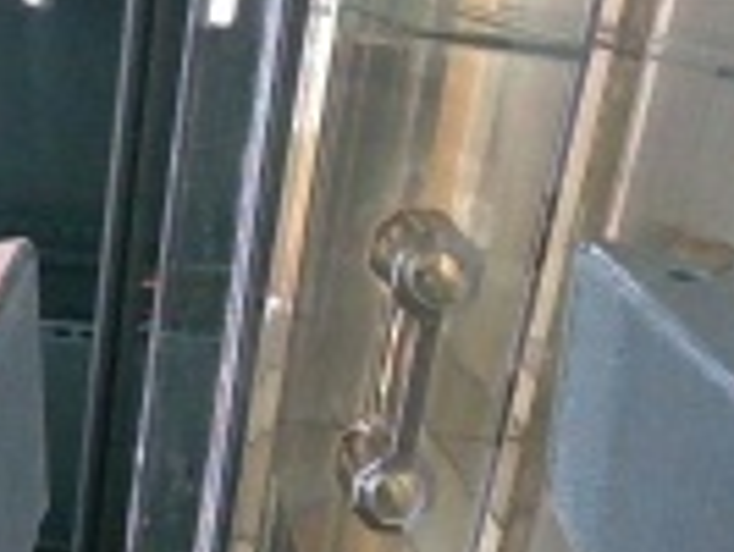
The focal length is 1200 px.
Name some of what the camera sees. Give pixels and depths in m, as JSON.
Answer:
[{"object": "metal latch", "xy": [389, 378], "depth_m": 0.124}]

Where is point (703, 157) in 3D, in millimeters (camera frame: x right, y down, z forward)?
(32, -11, 123)

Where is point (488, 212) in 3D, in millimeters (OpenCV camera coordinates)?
(11, -6, 120)

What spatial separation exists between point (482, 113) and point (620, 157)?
1.5cm

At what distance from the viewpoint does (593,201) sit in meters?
0.122

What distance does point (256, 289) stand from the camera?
118 mm

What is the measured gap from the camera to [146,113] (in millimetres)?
1026

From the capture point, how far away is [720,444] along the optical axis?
0.088 m

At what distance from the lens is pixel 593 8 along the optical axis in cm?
11.5

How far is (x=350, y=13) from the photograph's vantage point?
0.110 meters

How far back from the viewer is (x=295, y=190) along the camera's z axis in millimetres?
115

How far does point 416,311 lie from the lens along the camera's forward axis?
12.1cm

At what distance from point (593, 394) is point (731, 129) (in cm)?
3.4
